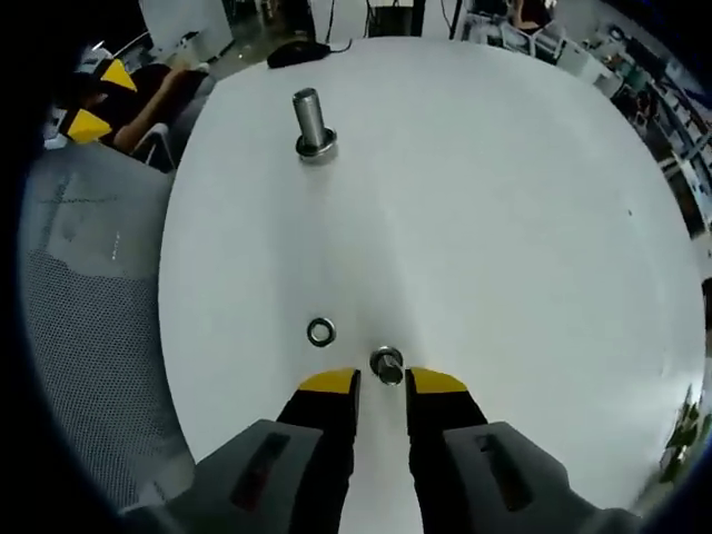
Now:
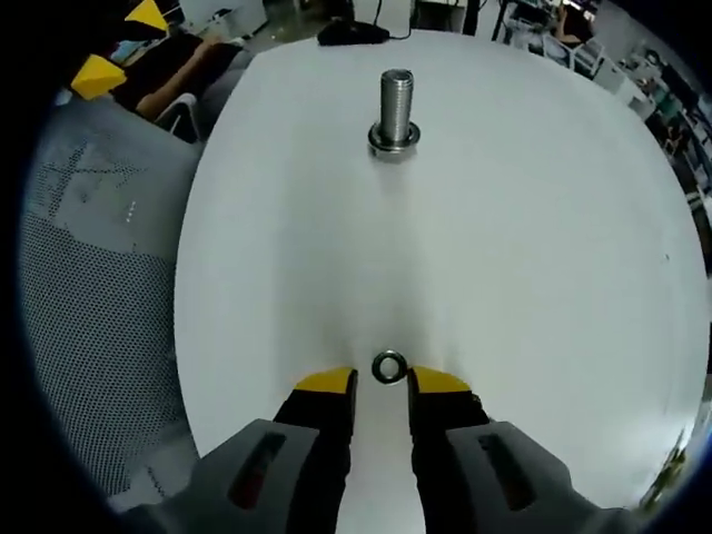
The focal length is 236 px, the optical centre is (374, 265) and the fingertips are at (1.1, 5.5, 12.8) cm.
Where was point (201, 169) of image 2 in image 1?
[174, 194]
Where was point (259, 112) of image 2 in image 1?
[218, 138]
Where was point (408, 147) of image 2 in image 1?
[327, 150]
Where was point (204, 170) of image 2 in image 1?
[176, 194]
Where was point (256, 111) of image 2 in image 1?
[216, 137]
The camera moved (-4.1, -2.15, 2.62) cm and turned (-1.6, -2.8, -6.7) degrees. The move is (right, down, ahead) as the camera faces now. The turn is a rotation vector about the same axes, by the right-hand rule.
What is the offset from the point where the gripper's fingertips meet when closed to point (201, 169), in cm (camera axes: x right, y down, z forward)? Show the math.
In image 1: (174, 194)
Lens distortion: too large to triangulate
Depth ≈ 17.1 cm
Right of the camera ≈ -17.0 cm
Down from the camera ≈ -9.5 cm
From the fingertips = (right, down, depth) − fingertips = (-17.0, -9.5, 17.1) − (1.1, 5.5, 12.8) = (-18.1, -15.0, 4.3) cm
Between the fingers? no
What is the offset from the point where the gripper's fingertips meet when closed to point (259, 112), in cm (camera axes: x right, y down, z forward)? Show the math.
In image 1: (218, 138)
Lens distortion: too large to triangulate
Depth ≈ 18.8 cm
Right of the camera ≈ -12.1 cm
Down from the camera ≈ -16.2 cm
From the fingertips = (right, down, depth) − fingertips = (-12.1, -16.2, 18.8) − (1.1, 5.5, 12.8) = (-13.2, -21.7, 6.0) cm
Between the fingers? no
